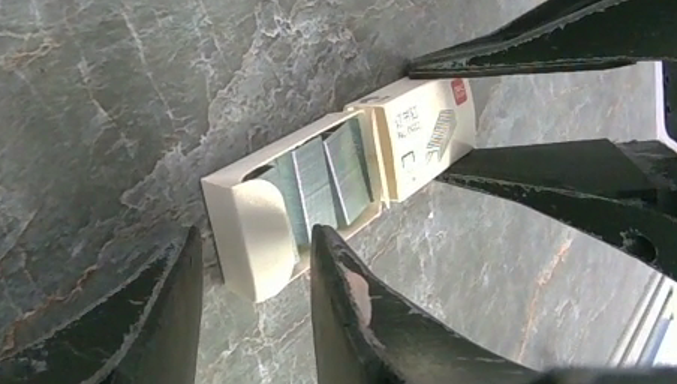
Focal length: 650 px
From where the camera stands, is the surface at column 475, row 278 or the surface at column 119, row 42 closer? the surface at column 119, row 42
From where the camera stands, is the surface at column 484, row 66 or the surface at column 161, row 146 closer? the surface at column 161, row 146
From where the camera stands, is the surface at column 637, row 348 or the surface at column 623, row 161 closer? the surface at column 623, row 161
